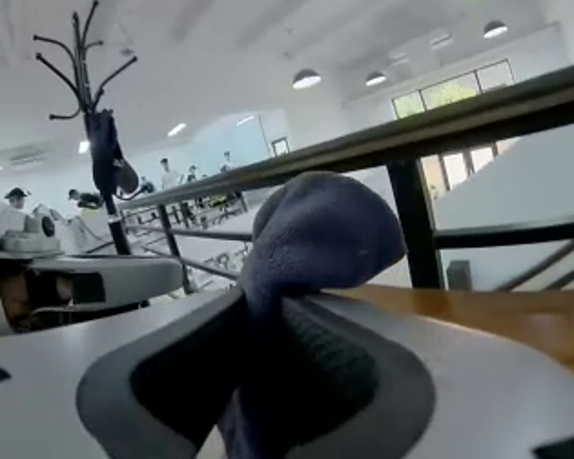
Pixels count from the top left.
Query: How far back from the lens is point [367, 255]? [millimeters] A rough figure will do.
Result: That's 116 millimeters.
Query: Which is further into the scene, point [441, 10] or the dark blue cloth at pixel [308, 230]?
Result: Point [441, 10] lies farther out.
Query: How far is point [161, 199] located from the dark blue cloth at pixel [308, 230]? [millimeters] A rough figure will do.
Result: They're about 1486 millimeters apart.
